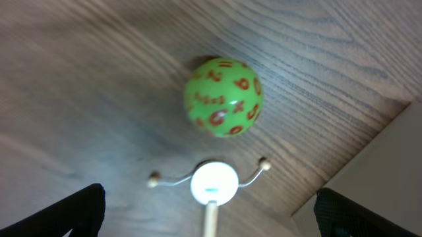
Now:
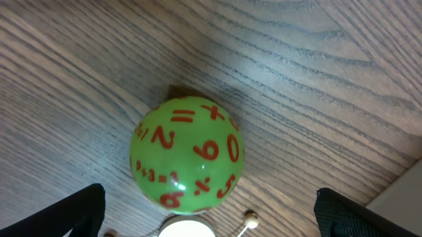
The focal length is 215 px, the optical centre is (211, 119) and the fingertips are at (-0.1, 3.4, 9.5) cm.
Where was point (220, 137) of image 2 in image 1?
[249, 77]
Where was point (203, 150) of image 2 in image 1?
[240, 83]
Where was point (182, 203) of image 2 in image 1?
[225, 120]
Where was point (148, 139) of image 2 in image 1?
[203, 78]
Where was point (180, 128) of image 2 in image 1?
[225, 70]
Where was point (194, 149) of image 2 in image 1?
[234, 82]
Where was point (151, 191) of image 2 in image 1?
[205, 111]
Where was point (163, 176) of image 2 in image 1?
[214, 99]
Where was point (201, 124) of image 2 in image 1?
[237, 68]
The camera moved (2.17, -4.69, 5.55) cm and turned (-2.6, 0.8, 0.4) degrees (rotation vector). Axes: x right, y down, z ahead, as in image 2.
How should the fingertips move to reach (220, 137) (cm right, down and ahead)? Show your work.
In image 1: (249, 77)
Lens distortion: small
Corrected for the turn = (249, 77) rotated by (2.6, -0.8, -0.4) degrees = (246, 67)
Parallax in y = 67 - 137 = -70 px
Pixels from centre = 67 - 119 = -52 px
Depth = (focal length * move down - pixels from centre * move ahead) / parallax = (215 * (-4.69) - (-52) * 5.55) / (-70) = (-1008.35 - (-288.6)) / (-70) = -719.75 / (-70) = 10.3 cm
Right of the camera = (x - centre x) * depth / focal length = (220 - 211) * 10.3 / 215 = 0.4 cm
Down from the camera = (y - centre y) * depth / focal length = (137 - 119) * 10.3 / 215 = 0.9 cm
From the fingertips = (right, down, depth) - fingertips = (0.4, 0.9, 10.3) - (-0.1, 3.4, 9.5) = (0.5, -2.5, 0.8) cm
Between the fingers? no
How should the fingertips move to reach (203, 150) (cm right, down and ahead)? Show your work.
In image 1: (240, 83)
Lens distortion: small
Corrected for the turn = (240, 83) rotated by (2.6, -0.8, -0.4) degrees = (237, 73)
Parallax in y = 73 - 150 = -77 px
Pixels from centre = 73 - 119 = -46 px
Depth = (focal length * move down - pixels from centre * move ahead) / parallax = (215 * (-4.69) - (-46) * 5.55) / (-77) = (-1008.35 - (-255.3)) / (-77) = -753.05 / (-77) = 9.8 cm
Right of the camera = (x - centre x) * depth / focal length = (203 - 211) * 9.8 / 215 = -0.4 cm
Down from the camera = (y - centre y) * depth / focal length = (150 - 119) * 9.8 / 215 = 1.4 cm
From the fingertips = (right, down, depth) - fingertips = (-0.4, 1.4, 9.8) - (-0.1, 3.4, 9.5) = (-0.3, -2.0, 0.3) cm
Between the fingers? maybe
